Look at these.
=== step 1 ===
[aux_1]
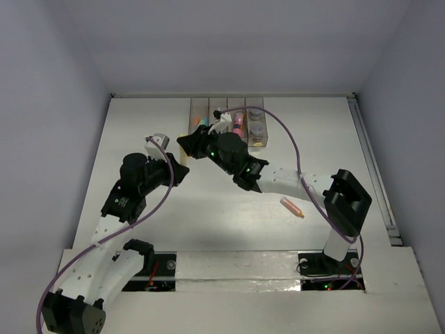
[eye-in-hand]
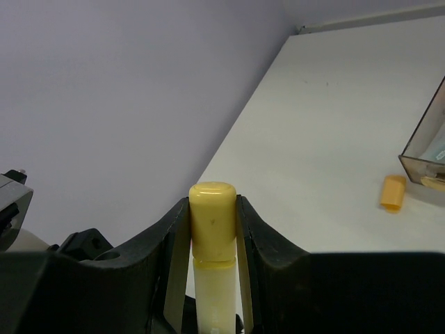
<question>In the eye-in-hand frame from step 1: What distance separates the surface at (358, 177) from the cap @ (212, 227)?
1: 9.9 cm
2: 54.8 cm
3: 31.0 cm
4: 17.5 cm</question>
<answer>3</answer>
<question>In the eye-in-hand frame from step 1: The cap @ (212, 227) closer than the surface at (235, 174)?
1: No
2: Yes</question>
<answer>2</answer>
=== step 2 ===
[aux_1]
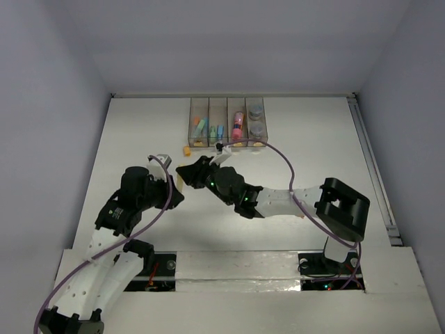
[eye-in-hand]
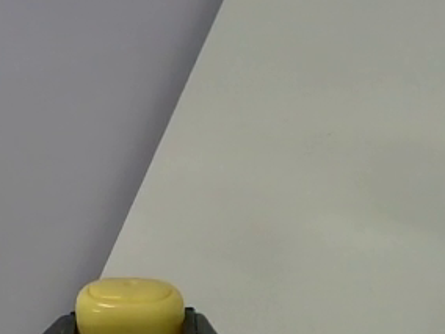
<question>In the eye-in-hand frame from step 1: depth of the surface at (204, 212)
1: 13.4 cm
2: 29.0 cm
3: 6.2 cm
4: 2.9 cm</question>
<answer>1</answer>
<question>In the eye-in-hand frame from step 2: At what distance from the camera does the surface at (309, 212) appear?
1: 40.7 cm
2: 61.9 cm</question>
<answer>1</answer>
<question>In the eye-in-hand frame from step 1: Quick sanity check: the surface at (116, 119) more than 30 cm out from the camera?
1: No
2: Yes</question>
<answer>2</answer>
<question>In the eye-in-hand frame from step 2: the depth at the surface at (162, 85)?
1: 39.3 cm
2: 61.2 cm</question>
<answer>2</answer>
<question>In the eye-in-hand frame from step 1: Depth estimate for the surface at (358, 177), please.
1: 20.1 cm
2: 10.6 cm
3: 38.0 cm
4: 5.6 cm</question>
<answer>3</answer>
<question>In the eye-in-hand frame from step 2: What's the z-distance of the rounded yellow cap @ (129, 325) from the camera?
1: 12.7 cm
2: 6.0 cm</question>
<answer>1</answer>
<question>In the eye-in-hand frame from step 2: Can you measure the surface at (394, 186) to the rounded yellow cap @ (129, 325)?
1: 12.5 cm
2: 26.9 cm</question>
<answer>2</answer>
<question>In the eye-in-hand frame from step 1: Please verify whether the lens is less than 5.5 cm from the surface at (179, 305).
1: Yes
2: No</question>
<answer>2</answer>
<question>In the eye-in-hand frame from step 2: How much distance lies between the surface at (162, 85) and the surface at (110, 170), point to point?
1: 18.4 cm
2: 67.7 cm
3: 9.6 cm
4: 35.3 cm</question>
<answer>3</answer>
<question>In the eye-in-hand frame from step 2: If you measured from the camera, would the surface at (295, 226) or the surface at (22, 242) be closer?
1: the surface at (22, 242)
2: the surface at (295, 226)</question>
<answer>2</answer>
